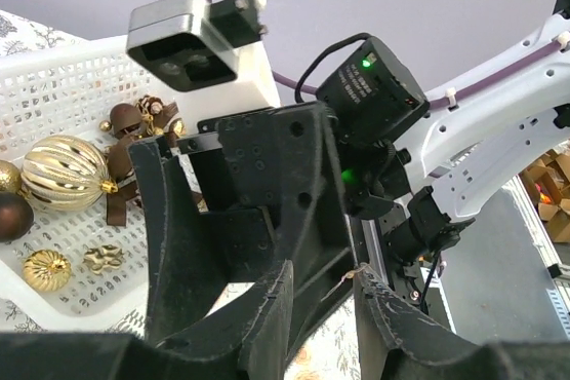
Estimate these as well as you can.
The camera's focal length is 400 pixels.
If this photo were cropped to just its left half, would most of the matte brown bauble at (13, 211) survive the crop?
yes
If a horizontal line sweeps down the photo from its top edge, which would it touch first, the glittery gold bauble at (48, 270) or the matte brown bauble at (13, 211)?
the matte brown bauble
